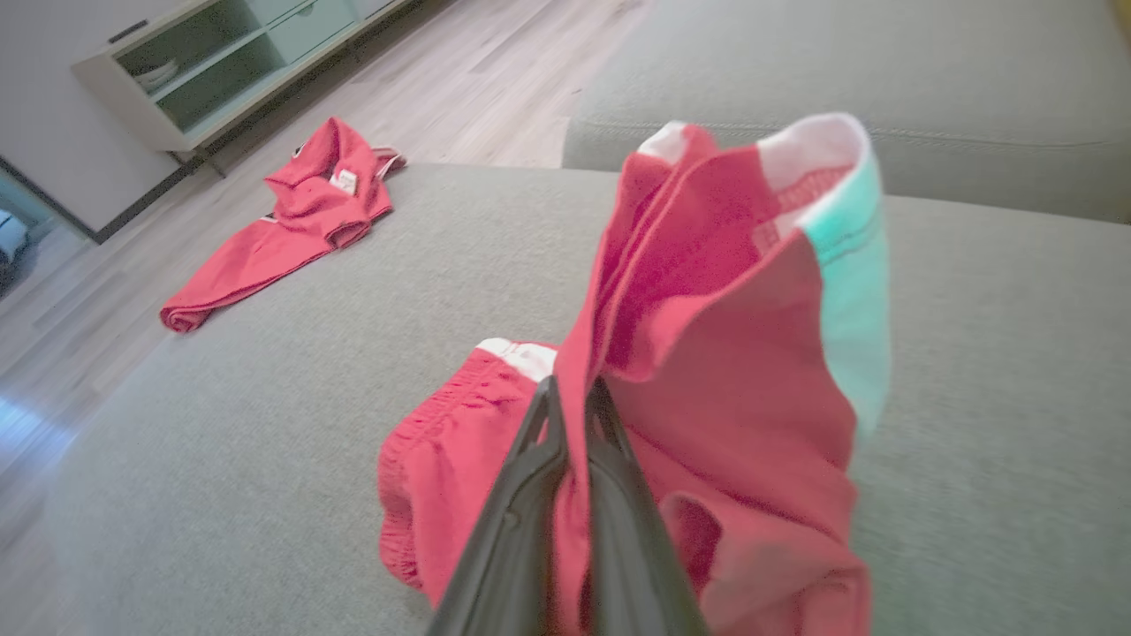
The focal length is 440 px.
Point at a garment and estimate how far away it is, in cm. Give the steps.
Pixel: (328, 186)
Opposite edges: (183, 331), (376, 148)
Apparent size = sqrt((376 - 183)**2 + (331 - 148)**2) = 266 px
True size ~ 26.2 cm
Distance = focal length * true size / apparent size = 440 * 26.2 / 266 = 43.3 cm
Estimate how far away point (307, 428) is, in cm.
28.1
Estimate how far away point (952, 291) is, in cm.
21.9
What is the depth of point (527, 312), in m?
0.28
